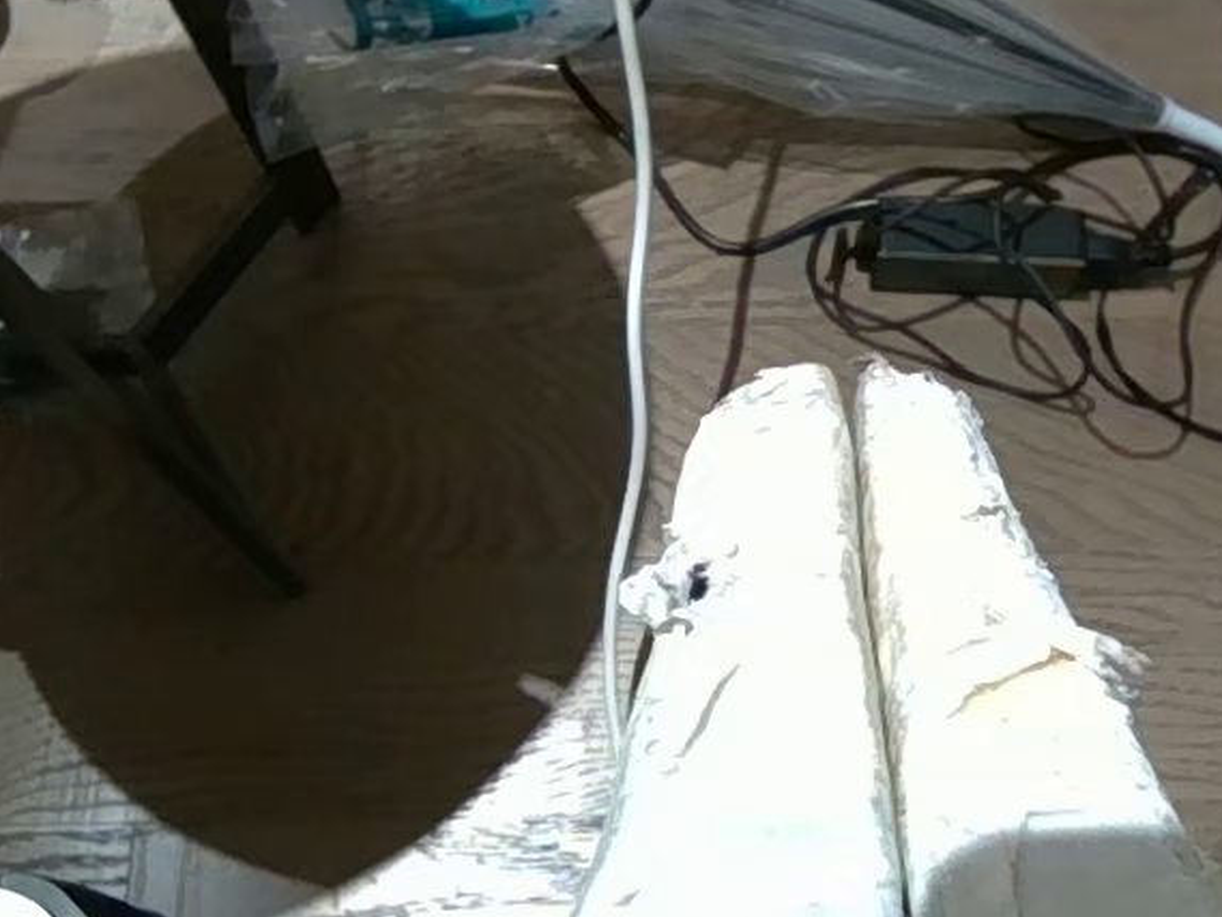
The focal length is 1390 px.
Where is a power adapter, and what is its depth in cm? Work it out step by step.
Location: (924, 248)
Endpoints: (857, 248), (1139, 248)
Size in pixels = 1139 - 857 = 282 px
Physical size: about 14.9 cm
Depth = focal length * physical size / size in pixels = 1390 * 14.9 / 282 = 73.4 cm
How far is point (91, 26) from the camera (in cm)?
85.3
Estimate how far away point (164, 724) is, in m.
0.669
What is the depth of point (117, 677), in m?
0.676
